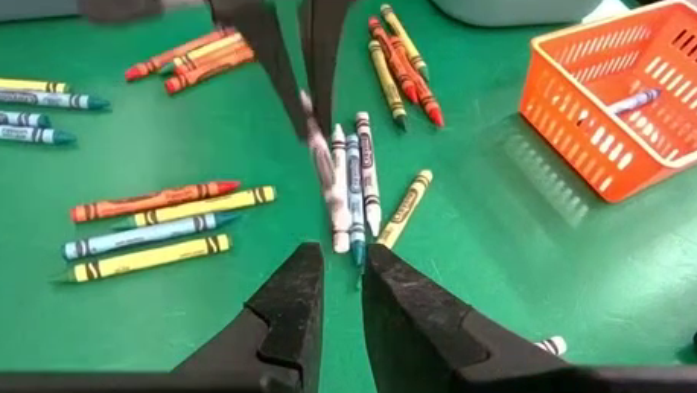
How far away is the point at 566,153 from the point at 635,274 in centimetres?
8.6

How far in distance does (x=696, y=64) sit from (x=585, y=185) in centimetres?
14.0

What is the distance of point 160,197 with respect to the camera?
269 mm

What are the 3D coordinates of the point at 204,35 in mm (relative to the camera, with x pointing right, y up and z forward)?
(-107, 119, 356)

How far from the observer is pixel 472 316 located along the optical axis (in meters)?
0.07

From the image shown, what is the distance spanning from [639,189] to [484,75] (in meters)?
0.14

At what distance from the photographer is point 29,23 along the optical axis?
34.3 centimetres

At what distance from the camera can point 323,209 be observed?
0.955ft

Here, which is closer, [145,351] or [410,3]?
[145,351]

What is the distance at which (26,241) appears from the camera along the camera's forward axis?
247 millimetres

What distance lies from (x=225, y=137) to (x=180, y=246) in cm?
8.5

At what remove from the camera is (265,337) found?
65 millimetres

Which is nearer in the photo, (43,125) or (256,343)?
(256,343)

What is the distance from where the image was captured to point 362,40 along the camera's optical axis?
38.9cm

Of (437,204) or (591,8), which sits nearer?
(437,204)

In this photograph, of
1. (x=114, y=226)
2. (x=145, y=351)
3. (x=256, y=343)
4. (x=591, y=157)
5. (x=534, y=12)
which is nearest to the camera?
(x=256, y=343)

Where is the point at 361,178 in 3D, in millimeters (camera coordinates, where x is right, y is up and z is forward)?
(7, 11, 302)

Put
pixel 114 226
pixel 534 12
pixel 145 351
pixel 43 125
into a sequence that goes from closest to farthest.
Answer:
1. pixel 145 351
2. pixel 114 226
3. pixel 43 125
4. pixel 534 12

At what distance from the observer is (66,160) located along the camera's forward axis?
0.28m

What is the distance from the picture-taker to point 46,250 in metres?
0.25

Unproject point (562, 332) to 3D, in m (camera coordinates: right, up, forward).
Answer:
(0.112, -0.072, 0.271)

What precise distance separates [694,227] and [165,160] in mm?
334

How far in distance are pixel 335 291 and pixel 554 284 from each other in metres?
0.12
